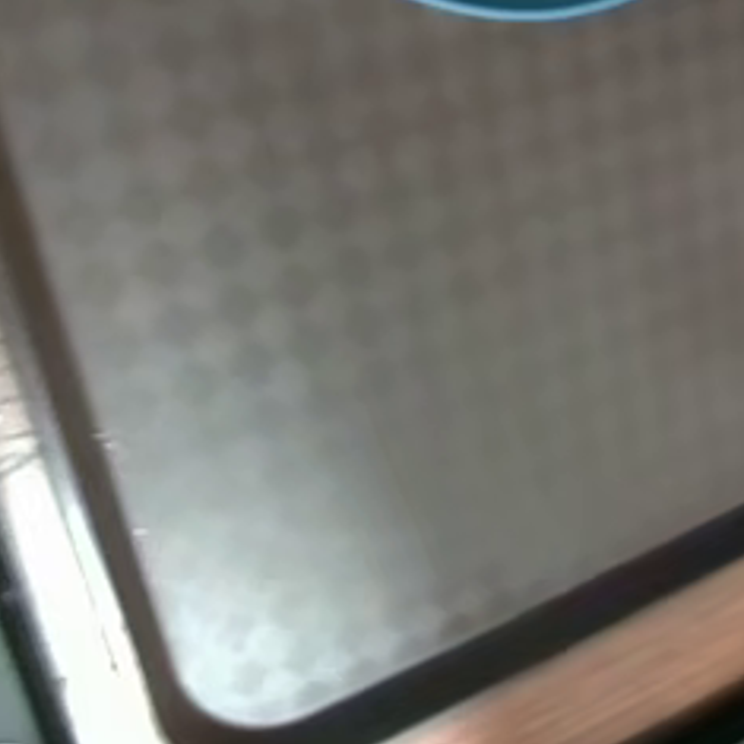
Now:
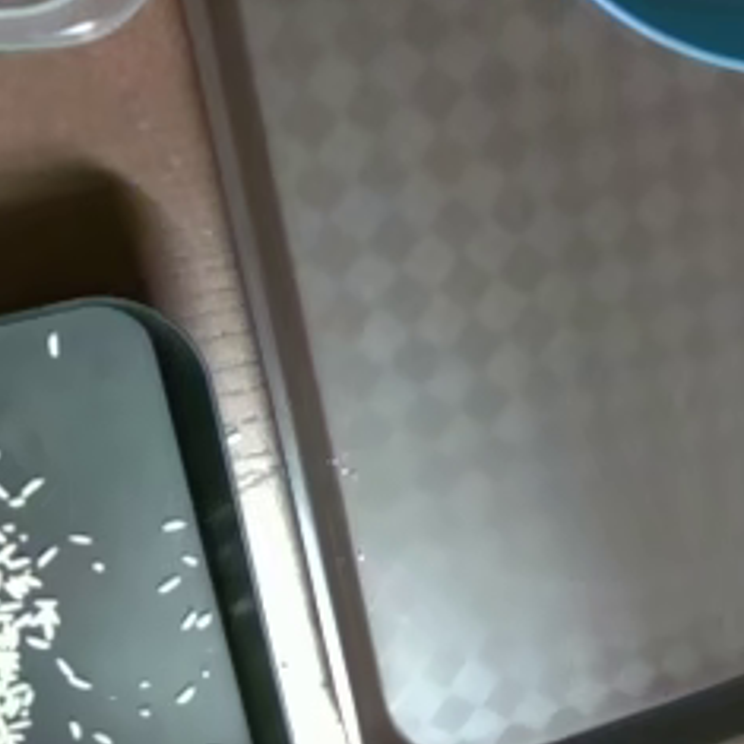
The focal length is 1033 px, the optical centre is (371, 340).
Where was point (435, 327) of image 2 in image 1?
[194, 291]
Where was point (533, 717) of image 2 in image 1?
[331, 671]
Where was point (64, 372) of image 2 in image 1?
out of view
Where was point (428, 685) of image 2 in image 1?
[221, 651]
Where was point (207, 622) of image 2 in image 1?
out of view
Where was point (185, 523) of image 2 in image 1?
out of view
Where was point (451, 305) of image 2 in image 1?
[209, 267]
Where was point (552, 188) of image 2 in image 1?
[304, 142]
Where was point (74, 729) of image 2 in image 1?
out of view
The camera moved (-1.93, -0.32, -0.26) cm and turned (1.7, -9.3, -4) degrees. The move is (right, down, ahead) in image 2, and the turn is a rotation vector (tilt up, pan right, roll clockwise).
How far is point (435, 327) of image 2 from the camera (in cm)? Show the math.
Match in image 1: (194, 291)
Lens distortion: small
Without the rotation = (194, 291) rotated by (-1.7, 9.3, 4) degrees = (366, 316)
Parallax in x = 366 − 435 = -69 px
Pixels from centre = 366 − 371 = -5 px
Depth = (focal length × move right − pixels from centre × move ahead) / parallax = (1033 × (-1.93) − (-5) × (-0.26)) / (-69) = (-1993.69 − 1.3) / (-69) = -1994.99 / (-69) = 28.9 cm
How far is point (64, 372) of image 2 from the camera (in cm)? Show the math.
Match in image 1: out of view, so can't triangulate
Estimated depth ≈ 26.4 cm
